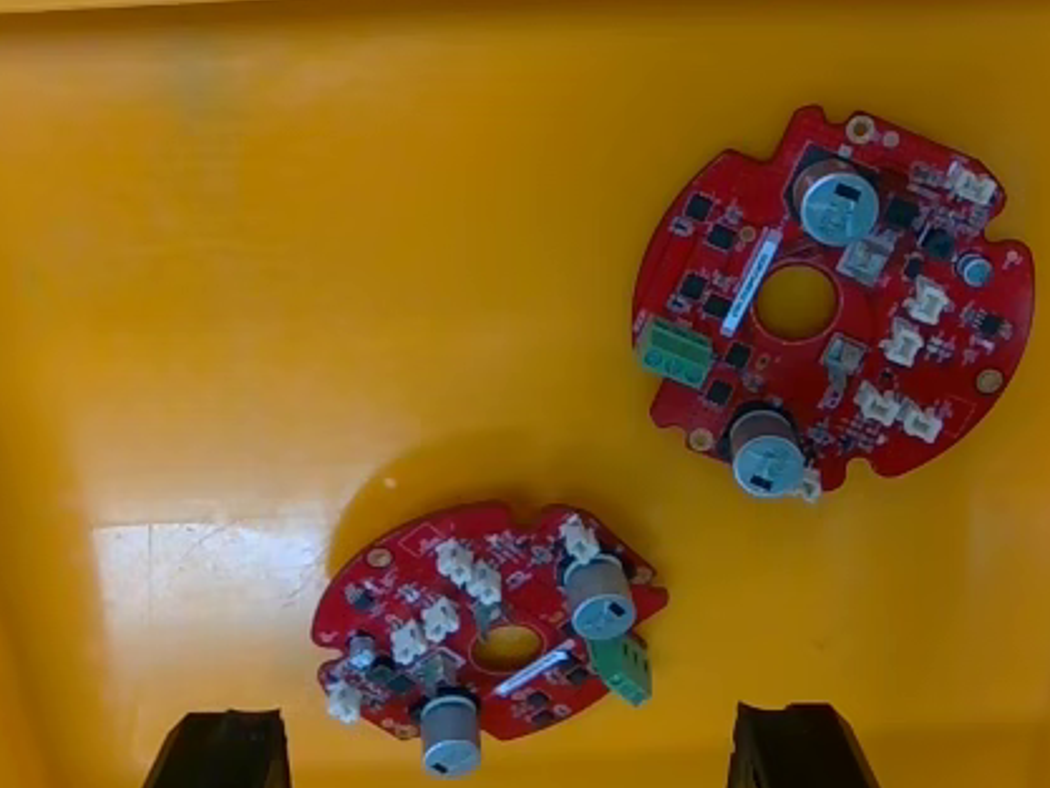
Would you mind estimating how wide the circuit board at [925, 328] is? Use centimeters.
9.1
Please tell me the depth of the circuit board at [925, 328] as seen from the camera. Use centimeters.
22.9
